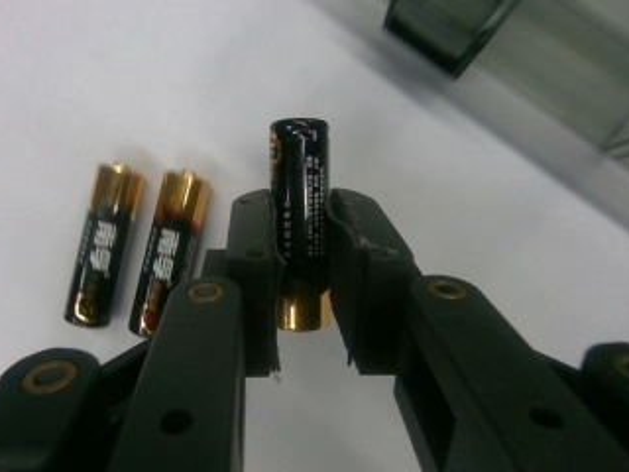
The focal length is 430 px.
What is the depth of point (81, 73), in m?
0.139
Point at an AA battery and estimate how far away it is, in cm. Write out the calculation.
Pixel: (116, 187)
Endpoints: (85, 324), (122, 165)
Span in pixels = sqrt((122 - 85)^2 + (324 - 165)^2) = 163 px
Actual span ≈ 4.9 cm
Distance from the camera = focal length * actual span / span in pixels = 430 * 4.9 / 163 = 12.9 cm
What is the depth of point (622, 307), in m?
0.121
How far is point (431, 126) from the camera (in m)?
0.127
